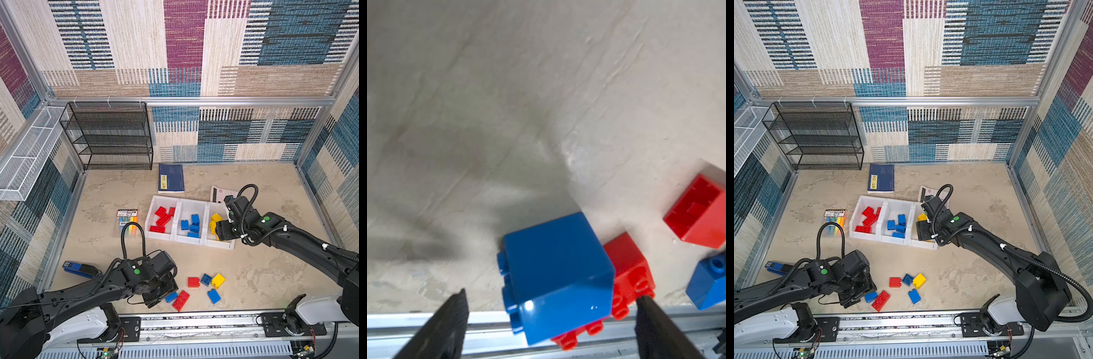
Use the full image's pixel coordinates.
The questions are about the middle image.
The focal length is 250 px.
Question: Tell me the horizontal and vertical moves to align the end effector with the blue brick at (555, 273).
Answer: right 0.003 m and up 0.011 m

Question: Is the gripper going to be short of the blue brick at (555, 273) even after moving 0.02 m in the direction it points?
[a] Yes
[b] No
Answer: [b]

